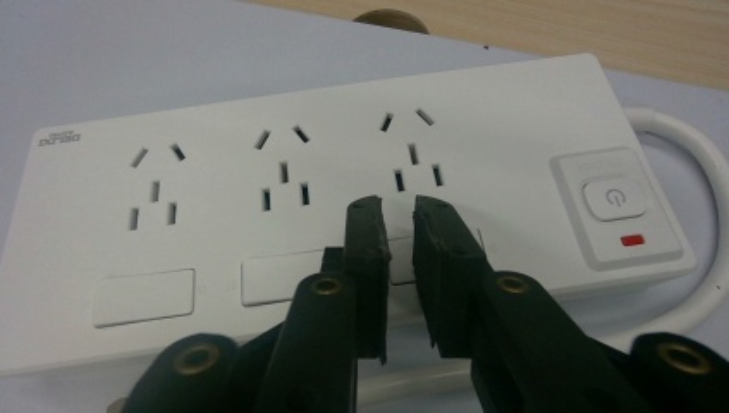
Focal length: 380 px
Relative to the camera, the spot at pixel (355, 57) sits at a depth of 0.178 m.
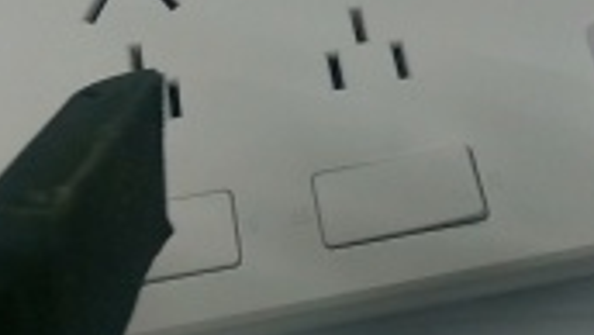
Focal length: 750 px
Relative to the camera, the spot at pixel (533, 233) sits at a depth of 0.131 m.
